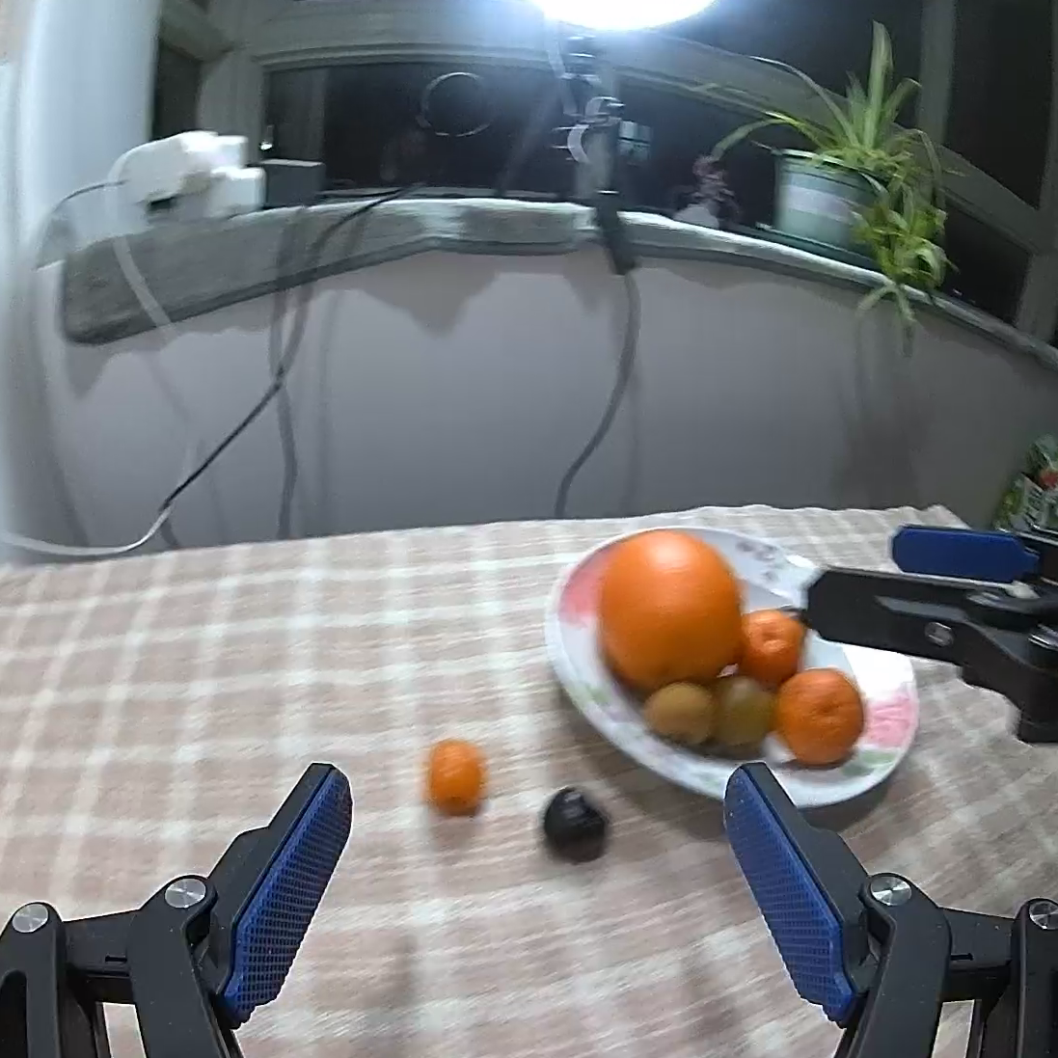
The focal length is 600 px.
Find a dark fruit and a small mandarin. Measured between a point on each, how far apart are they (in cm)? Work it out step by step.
Dark fruit: pixel (576, 823), depth: about 20.0 cm
Small mandarin: pixel (455, 775), depth: about 21.0 cm
Offset across the image: about 4.6 cm
Depth offset = 21.0 - 20.0 = 1.0 cm
Total distance = sqrt(offset across the image^2 + depth offset^2) = sqrt(4.6^2 + 1.0^2) = 4.7 cm
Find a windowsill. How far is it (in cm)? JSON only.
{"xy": [452, 230], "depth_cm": 36.3}
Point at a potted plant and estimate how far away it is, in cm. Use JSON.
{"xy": [857, 180], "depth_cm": 40.6}
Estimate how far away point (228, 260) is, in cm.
33.9
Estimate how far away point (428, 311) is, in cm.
41.5
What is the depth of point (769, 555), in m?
0.32
